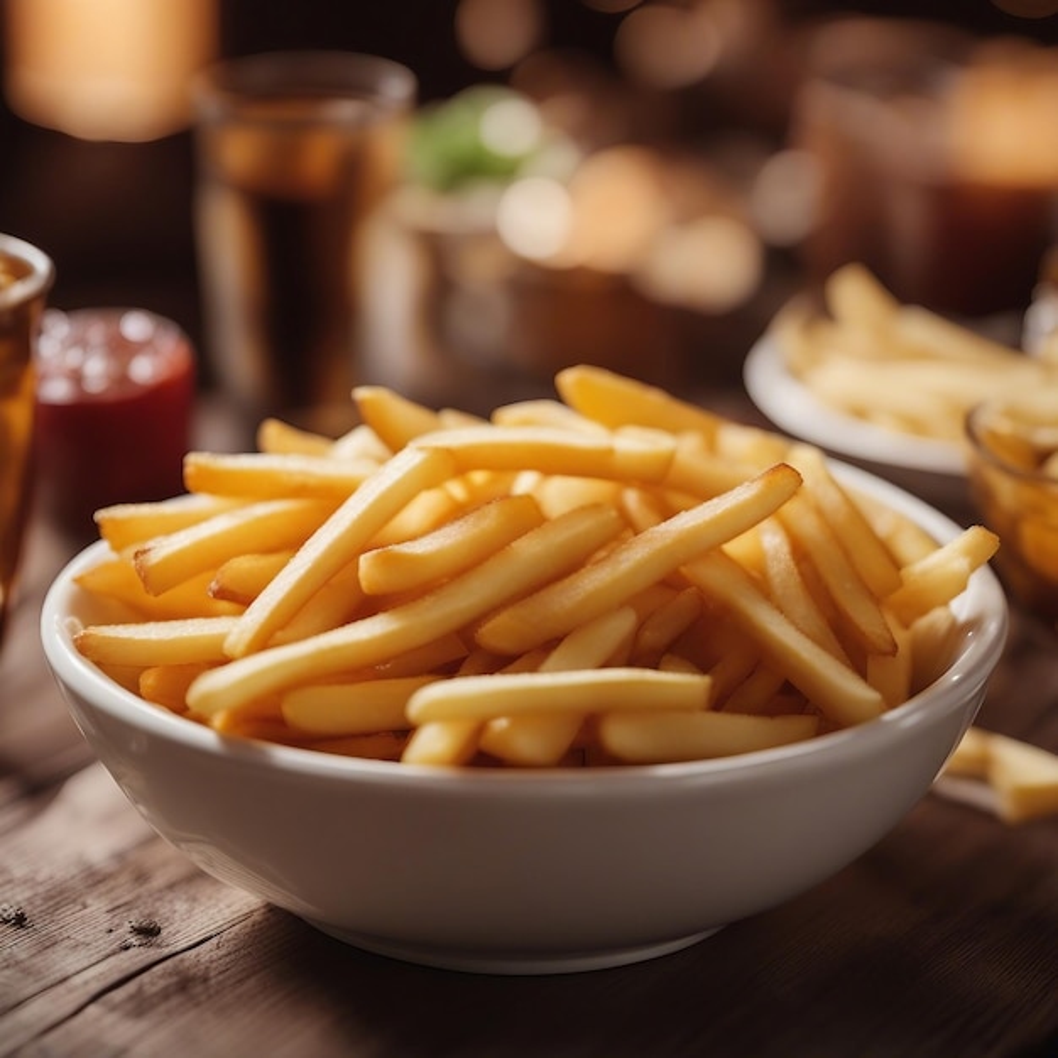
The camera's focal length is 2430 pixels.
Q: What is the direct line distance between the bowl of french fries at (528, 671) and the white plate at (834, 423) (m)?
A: My estimate is 0.258 meters.
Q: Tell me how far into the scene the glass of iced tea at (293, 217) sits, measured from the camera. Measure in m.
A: 0.786 meters.
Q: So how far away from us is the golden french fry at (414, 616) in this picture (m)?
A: It's 0.472 meters away.
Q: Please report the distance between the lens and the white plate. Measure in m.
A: 0.709 meters, roughly.
